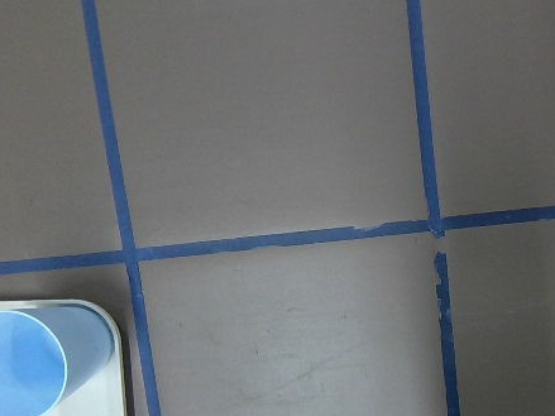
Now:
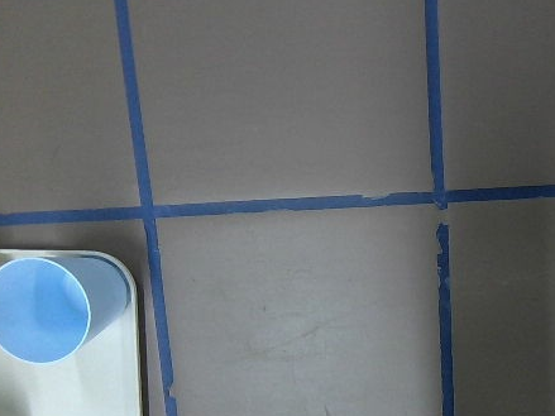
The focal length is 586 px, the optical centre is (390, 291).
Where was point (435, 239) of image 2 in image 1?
[433, 269]
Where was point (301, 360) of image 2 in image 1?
[297, 405]
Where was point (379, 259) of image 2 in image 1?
[375, 293]
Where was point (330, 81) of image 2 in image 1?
[314, 110]
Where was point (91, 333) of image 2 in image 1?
[70, 387]
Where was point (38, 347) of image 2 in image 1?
[15, 404]
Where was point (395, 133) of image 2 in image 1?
[384, 160]
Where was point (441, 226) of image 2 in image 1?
[439, 256]
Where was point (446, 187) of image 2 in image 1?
[442, 214]
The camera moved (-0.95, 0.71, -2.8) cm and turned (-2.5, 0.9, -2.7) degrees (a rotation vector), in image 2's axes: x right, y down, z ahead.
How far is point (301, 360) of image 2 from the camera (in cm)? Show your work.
In image 1: (297, 405)
Lens distortion: small
Without the rotation = (297, 405) rotated by (2.5, -0.9, 2.7) degrees = (284, 374)
Disparity in x = 284 - 301 = -17 px
Pixels from centre = 284 - 390 = -106 px
Depth = (focal length * move right - pixels from centre * move ahead) / disparity = (586 * (-0.95) - (-106) * (-2.8)) / (-17) = (-556.7 - 296.8) / (-17) = -853.5 / (-17) = 50.2 cm
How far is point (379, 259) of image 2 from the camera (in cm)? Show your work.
In image 1: (375, 293)
Lens distortion: small
Without the rotation = (375, 293) rotated by (2.5, -0.9, 2.7) degrees = (366, 266)
Disparity in x = 366 - 379 = -13 px
Pixels from centre = 366 - 390 = -24 px
Depth = (focal length * move right - pixels from centre * move ahead) / disparity = (586 * (-0.95) - (-24) * (-2.8)) / (-13) = (-556.7 - 67.2) / (-13) = -623.9 / (-13) = 48.0 cm
